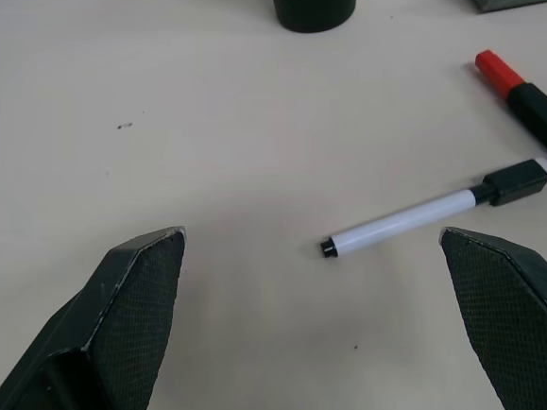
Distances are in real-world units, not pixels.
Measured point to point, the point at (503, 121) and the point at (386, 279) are 0.116 m apart.
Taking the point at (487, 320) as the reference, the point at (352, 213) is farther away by 0.095 m.
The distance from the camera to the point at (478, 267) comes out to 0.084 m.
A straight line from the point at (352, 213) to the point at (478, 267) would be 0.091 m long.
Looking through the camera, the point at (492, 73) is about 0.205 m away.
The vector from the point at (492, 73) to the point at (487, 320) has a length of 0.178 m.
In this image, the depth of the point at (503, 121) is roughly 0.195 m.
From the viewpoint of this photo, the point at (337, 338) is 0.132 m away.
